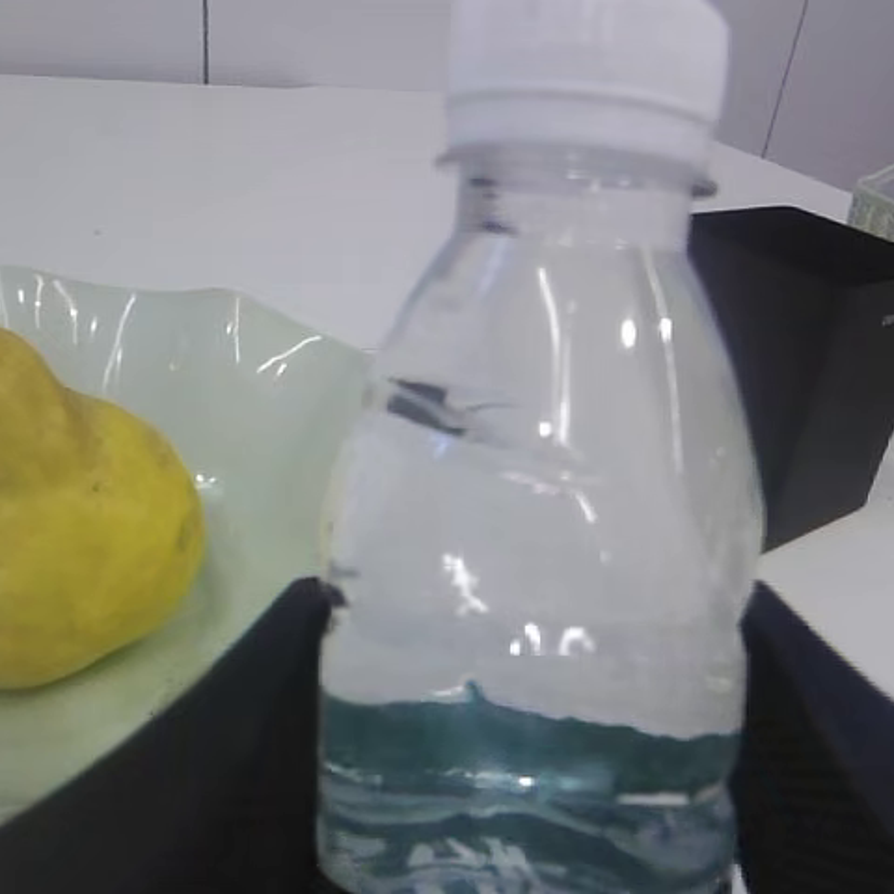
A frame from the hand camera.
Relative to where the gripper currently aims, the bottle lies 0 centimeters to the right and 3 centimeters up.
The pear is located 13 centimeters from the end effector's fingertips.
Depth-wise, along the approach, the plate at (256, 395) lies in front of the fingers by 18 centimeters.
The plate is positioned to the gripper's left.
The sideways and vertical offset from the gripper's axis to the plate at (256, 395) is 9 centimeters to the left and 3 centimeters down.
